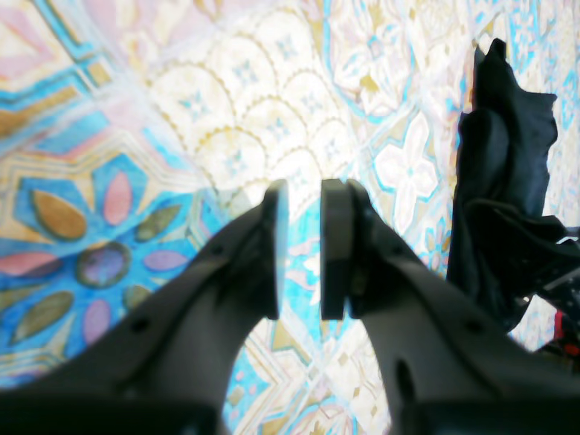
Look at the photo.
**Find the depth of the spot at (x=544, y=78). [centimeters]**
~40.9 centimeters

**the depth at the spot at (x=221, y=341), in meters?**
~0.083 meters

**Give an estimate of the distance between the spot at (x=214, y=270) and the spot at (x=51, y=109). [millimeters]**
~78 millimeters

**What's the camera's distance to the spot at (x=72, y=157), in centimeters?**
~11.2 centimeters

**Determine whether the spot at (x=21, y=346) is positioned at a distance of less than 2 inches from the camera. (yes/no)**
no

